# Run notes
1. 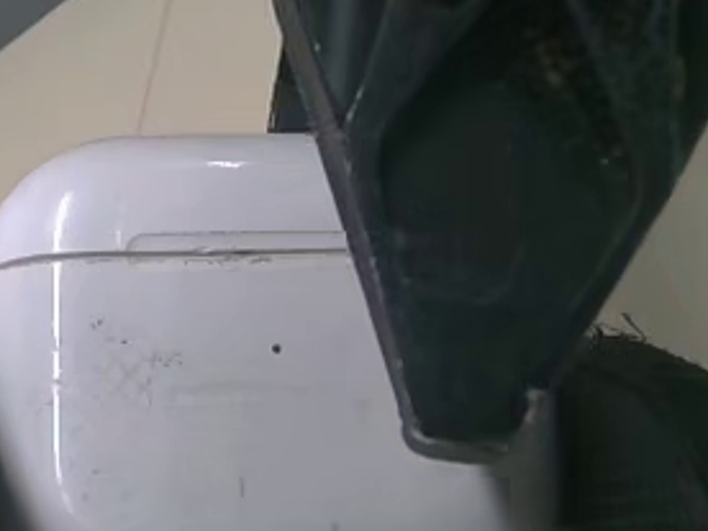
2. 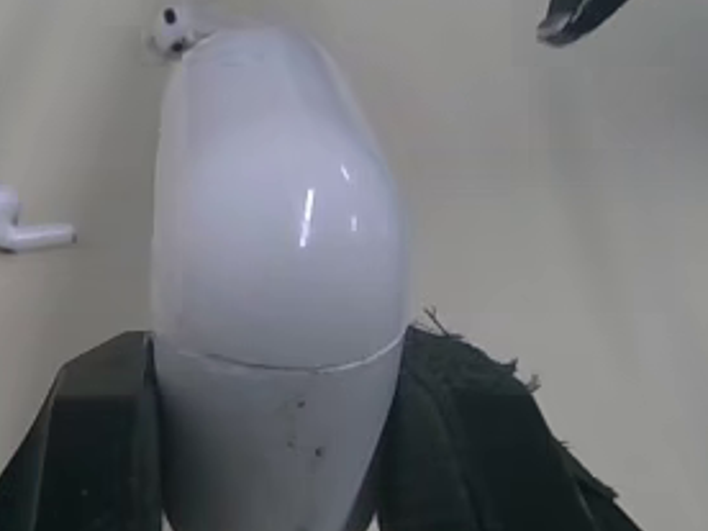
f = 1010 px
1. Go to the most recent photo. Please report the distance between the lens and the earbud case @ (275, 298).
Roughly 2.9 inches from the viewpoint.
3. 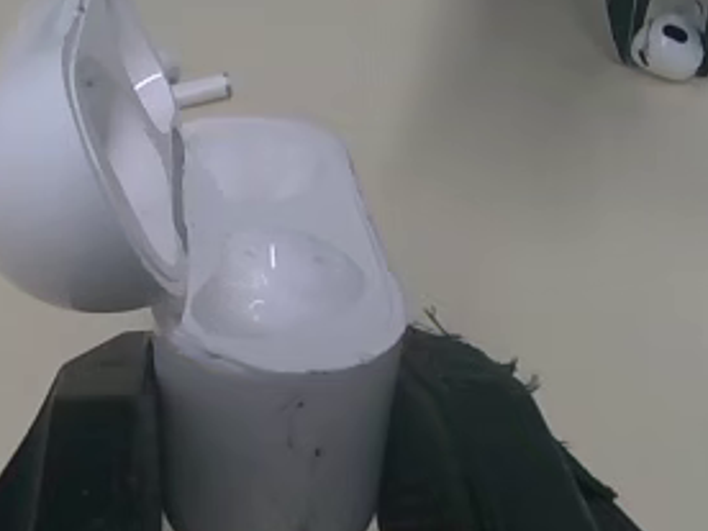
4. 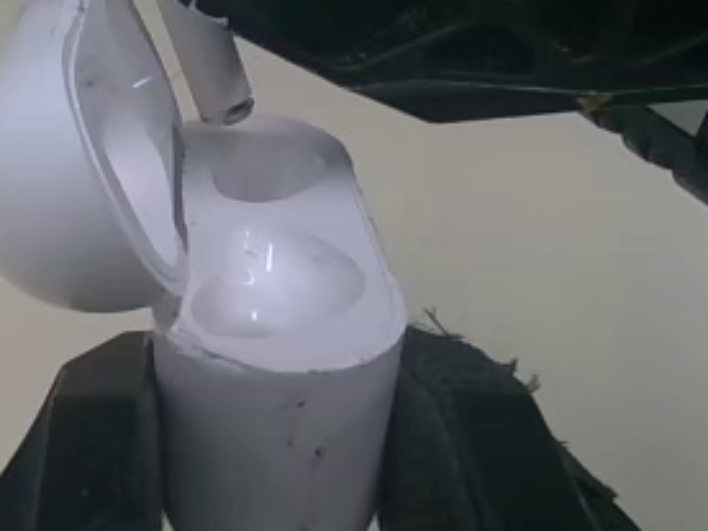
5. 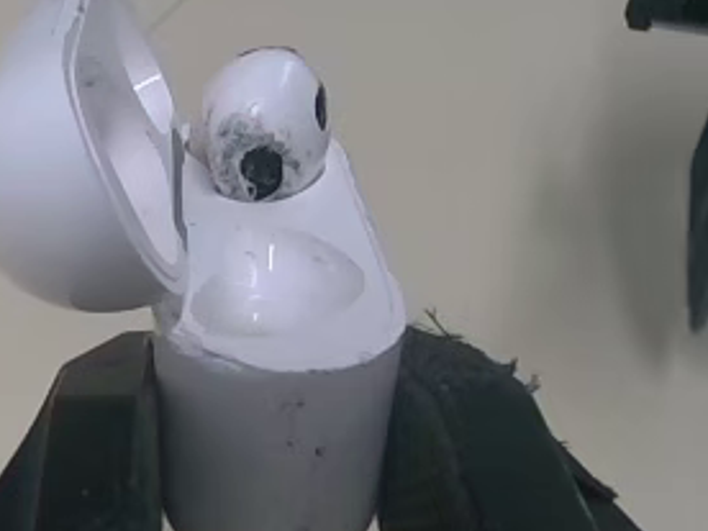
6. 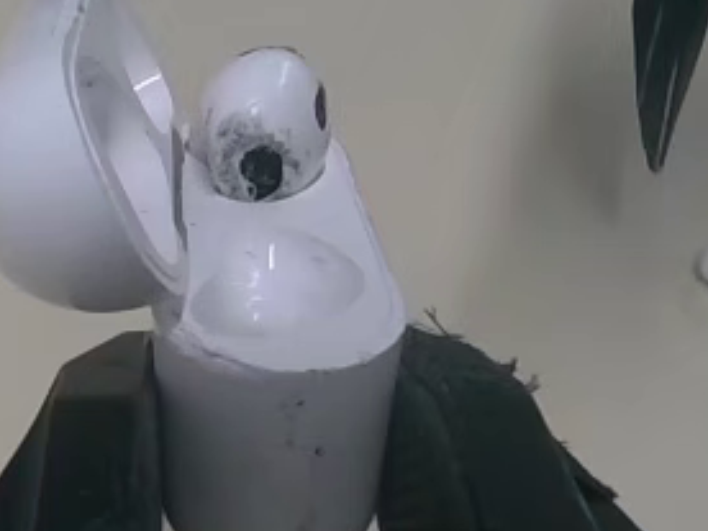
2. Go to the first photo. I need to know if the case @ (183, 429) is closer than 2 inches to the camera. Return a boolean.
False
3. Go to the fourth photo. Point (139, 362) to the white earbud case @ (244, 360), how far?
About 0.4 inches, straight-line.
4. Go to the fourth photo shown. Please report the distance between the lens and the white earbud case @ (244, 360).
Depth: 2.9 inches.
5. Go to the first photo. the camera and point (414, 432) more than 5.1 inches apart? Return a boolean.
False
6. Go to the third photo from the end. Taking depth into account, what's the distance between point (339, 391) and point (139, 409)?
Approximately 0.6 inches.
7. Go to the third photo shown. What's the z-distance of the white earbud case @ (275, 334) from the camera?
Somewhere near 3.1 inches.
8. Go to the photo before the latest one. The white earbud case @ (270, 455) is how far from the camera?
Roughly 3.0 inches from the viewpoint.
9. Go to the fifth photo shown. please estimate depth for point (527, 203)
The camera is 13.1 inches from point (527, 203).
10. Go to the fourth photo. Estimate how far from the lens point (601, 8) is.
The depth is 3.9 inches.
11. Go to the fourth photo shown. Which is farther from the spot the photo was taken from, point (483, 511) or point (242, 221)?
Point (242, 221) is deeper.
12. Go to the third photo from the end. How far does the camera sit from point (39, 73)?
2.9 inches or so.
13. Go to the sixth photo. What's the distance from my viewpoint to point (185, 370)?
Point (185, 370) sits about 3.0 inches away.
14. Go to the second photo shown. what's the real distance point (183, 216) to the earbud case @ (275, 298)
Just about 0.4 inches.
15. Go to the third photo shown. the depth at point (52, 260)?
Maybe 3.1 inches.
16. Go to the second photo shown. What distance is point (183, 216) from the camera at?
The camera is 2.9 inches from point (183, 216).
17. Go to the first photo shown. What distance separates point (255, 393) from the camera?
3.2 inches from the camera.
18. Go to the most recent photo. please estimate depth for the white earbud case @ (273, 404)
It's about 2.9 inches away.
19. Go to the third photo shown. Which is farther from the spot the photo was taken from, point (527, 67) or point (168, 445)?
Point (527, 67), it's more distant.
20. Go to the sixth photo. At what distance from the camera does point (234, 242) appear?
I'd say 3.1 inches.
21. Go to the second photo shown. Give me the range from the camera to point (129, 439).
Depth: 2.8 inches.
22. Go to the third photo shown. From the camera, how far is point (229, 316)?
Approximately 3.1 inches.
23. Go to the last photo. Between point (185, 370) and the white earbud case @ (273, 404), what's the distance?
Estimated: 0.3 inches.
